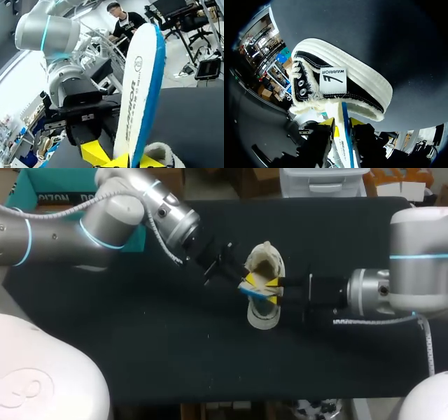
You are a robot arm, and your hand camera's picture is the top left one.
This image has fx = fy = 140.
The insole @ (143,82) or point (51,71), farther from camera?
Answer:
Point (51,71), it's more distant.
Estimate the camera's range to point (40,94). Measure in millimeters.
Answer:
Approximately 3429 mm.
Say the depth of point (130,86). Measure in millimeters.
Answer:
100 mm.
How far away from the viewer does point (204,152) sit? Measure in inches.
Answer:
Around 5.4 in.
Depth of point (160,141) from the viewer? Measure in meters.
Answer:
Point (160,141) sits about 0.209 m away.
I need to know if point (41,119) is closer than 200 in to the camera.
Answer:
yes
